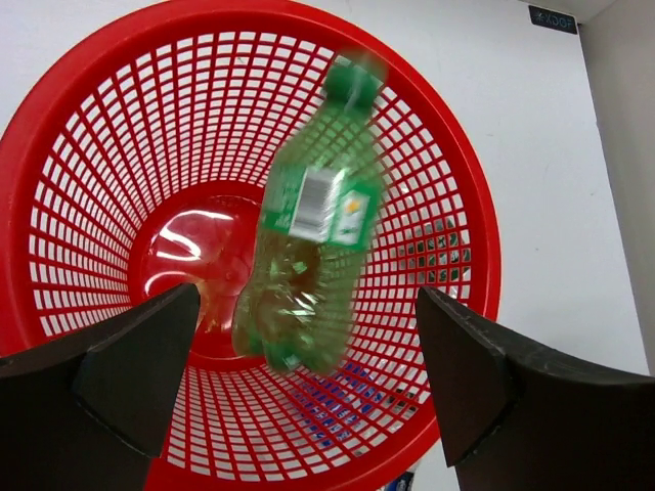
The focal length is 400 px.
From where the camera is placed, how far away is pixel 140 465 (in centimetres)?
10.5

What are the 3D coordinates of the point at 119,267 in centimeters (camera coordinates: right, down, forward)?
(-16.4, 1.5, 32.6)

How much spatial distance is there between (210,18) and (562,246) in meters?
0.552

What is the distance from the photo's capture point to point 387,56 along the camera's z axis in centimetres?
28.2

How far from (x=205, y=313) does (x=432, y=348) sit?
11.18 inches

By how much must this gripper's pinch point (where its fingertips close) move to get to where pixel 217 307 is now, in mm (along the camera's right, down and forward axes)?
(-90, 38, 227)

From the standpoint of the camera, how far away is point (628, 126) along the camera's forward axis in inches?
26.56

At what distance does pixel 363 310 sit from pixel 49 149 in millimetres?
255

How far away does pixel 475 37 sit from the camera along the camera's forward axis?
0.573 m

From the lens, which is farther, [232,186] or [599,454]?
[232,186]

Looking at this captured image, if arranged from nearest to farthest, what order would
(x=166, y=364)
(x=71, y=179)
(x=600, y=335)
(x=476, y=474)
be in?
(x=476, y=474), (x=166, y=364), (x=71, y=179), (x=600, y=335)

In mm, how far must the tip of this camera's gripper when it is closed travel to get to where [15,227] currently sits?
138

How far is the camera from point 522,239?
0.544 meters

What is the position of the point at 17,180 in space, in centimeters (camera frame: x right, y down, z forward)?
(-13.7, -3.1, 18.1)

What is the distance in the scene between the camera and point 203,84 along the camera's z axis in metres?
0.293

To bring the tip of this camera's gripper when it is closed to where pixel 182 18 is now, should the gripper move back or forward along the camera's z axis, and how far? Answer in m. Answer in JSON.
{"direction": "forward", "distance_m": 0.073}

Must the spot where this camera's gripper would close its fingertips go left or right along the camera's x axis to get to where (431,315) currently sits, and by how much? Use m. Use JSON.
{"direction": "right", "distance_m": 0.041}

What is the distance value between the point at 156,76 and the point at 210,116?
0.073 meters

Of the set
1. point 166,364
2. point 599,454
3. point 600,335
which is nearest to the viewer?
point 599,454

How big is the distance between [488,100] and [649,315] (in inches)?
17.24

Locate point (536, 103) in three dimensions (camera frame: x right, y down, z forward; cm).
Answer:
(32.7, -22.0, 60.0)

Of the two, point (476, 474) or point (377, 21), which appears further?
point (377, 21)

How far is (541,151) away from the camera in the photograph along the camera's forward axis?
58.8cm

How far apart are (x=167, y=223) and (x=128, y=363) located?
29.3 cm

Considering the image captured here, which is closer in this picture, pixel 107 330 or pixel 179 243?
pixel 107 330

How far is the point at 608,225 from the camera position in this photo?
62.3 centimetres

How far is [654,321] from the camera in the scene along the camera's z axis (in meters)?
0.637
